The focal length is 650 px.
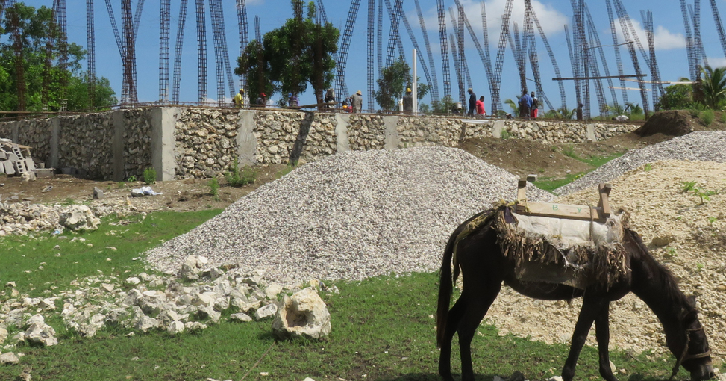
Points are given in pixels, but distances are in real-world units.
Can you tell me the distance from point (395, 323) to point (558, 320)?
1815mm

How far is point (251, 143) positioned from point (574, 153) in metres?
11.8

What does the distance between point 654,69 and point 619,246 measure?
29202mm

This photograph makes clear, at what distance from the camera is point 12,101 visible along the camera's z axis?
34.6m

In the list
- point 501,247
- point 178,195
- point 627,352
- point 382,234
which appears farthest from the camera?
point 178,195

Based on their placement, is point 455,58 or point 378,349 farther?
point 455,58

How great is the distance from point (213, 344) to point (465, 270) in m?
2.98

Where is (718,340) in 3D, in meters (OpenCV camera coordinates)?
(3.39, 1.43, 6.02)

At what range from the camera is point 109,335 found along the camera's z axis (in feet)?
23.7

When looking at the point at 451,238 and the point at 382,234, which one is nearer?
the point at 451,238

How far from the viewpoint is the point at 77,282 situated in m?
9.77

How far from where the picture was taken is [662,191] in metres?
8.96

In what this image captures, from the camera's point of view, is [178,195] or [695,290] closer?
[695,290]

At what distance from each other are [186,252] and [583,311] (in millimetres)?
7964

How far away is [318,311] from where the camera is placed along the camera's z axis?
6961mm

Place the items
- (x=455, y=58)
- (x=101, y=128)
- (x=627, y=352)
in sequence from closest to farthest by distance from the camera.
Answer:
(x=627, y=352) < (x=101, y=128) < (x=455, y=58)

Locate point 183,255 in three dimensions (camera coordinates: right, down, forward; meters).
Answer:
(-3.05, 1.09, 11.32)

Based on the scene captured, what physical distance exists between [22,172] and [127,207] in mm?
8007

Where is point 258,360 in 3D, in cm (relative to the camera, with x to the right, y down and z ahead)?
(-98, 160, 626)

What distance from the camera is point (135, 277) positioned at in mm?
9878

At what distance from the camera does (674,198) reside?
28.0 ft

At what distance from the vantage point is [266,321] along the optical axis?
24.9 feet

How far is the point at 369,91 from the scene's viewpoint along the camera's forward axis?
24.1 meters
